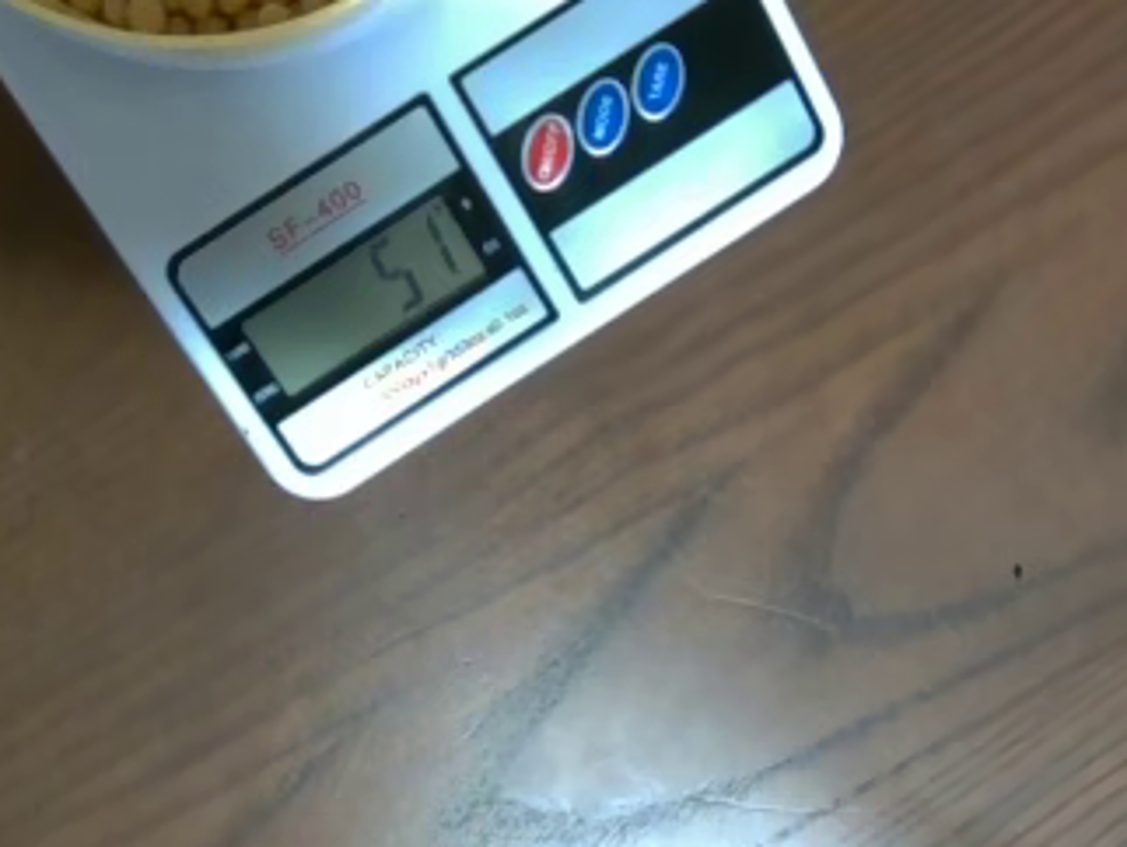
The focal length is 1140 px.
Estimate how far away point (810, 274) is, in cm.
27.3
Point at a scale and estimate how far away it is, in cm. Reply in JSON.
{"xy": [393, 204], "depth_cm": 24.4}
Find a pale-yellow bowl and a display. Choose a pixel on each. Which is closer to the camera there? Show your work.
Pale-yellow bowl: at (267, 43), depth ≈ 19.8 cm
Display: at (393, 278), depth ≈ 24.9 cm
Compare the depths: 19.8 < 24.9
Closer: pale-yellow bowl
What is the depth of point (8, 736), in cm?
27.0
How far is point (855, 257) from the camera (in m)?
0.27
